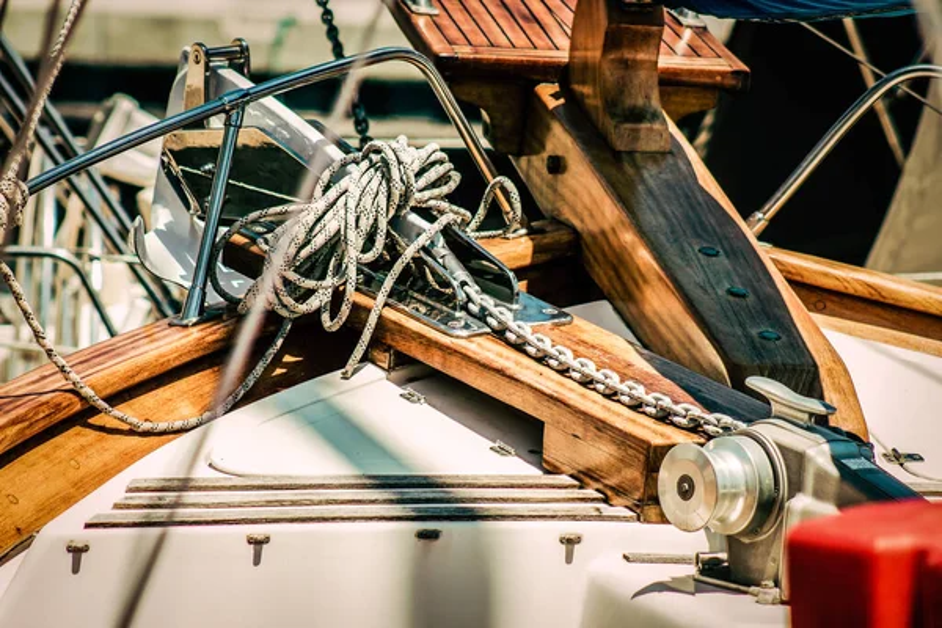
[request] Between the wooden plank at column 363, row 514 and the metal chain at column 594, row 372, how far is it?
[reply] 0.37 m.
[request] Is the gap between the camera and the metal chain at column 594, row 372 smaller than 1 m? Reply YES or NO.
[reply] NO.
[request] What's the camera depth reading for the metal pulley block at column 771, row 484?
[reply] 1.98 m.
